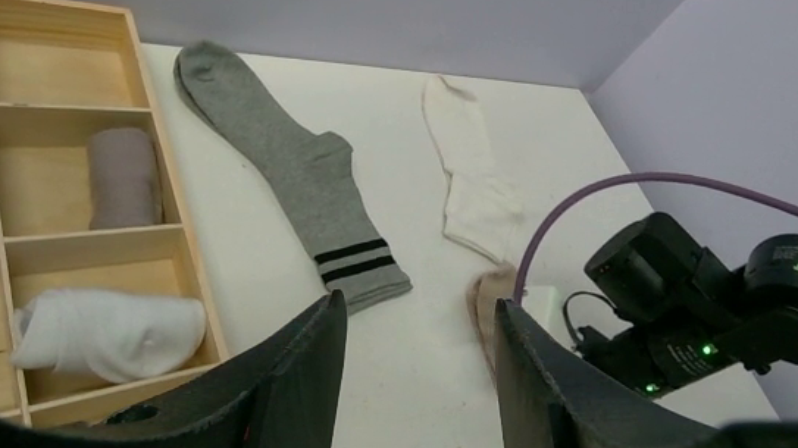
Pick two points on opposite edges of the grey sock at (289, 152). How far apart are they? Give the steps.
Actual size ≈ 30.6 cm
Endpoints: (205, 41), (397, 294)
Apparent size = √((397 - 205)² + (294 - 41)²) = 318 px
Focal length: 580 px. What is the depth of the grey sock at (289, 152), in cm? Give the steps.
Distance = focal length × actual size / apparent size = 580 × 30.6 / 318 = 55.8 cm
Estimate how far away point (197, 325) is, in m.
0.39
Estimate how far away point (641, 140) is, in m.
0.93
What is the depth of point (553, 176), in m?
0.78
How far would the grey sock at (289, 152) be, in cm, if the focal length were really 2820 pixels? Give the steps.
Distance = focal length × actual size / apparent size = 2820 × 30.6 / 318 = 271.4 cm
